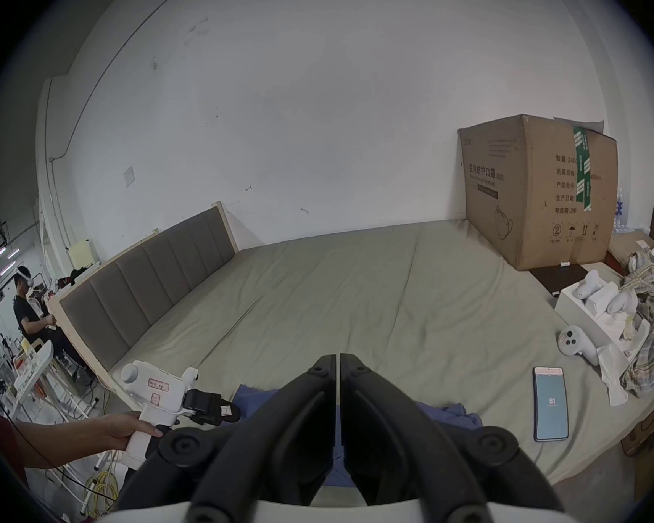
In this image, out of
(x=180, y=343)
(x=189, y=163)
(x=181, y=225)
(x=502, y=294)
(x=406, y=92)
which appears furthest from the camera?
(x=189, y=163)

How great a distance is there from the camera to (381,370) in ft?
1.279

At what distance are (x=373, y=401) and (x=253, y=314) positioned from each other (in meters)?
0.685

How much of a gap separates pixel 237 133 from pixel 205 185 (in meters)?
0.450

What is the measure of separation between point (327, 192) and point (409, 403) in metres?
1.204

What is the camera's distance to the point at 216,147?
1180 millimetres

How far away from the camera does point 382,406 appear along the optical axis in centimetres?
6.2

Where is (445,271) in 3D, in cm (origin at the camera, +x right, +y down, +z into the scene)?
(38.8, 3.1, 63.8)

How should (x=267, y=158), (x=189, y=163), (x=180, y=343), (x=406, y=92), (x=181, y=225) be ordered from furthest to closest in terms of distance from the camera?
(x=189, y=163) → (x=267, y=158) → (x=181, y=225) → (x=406, y=92) → (x=180, y=343)

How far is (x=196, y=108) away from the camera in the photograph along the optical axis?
107.1 centimetres

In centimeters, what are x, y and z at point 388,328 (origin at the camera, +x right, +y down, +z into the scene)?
(14.7, 16.1, 49.1)

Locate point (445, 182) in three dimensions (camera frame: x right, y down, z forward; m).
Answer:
(0.629, -0.428, 0.999)

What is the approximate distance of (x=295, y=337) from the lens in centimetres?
54.1

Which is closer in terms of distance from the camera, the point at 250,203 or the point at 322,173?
the point at 322,173

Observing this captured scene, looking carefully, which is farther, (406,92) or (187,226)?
(187,226)

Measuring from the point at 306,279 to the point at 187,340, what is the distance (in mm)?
498

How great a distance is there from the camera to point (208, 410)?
0.277m

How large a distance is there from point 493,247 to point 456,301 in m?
0.412

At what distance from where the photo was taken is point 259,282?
0.893 metres

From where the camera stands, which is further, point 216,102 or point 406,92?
point 216,102

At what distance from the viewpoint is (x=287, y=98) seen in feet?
3.187

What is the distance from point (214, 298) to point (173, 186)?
1171 millimetres

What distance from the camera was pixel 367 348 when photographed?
0.455 m
